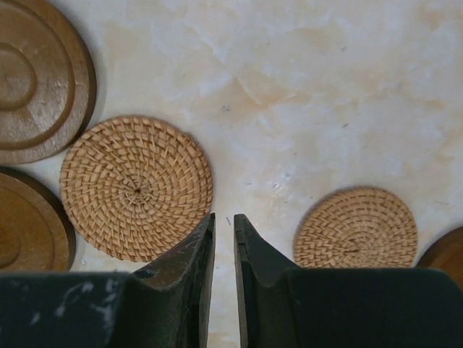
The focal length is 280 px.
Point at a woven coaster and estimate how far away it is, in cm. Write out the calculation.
Position in the image: (135, 180)
Edges: (80, 233), (190, 137)
Size in pixels = sqrt((190 - 80)^2 + (233 - 137)^2) = 146 px
Physical size: about 10.7 cm
Depth = focal length * physical size / size in pixels = 280 * 10.7 / 146 = 20.5 cm
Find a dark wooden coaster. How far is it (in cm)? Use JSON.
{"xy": [47, 72], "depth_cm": 17.3}
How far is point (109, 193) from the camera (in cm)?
19.9
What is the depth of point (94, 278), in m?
0.03
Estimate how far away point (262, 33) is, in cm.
18.4
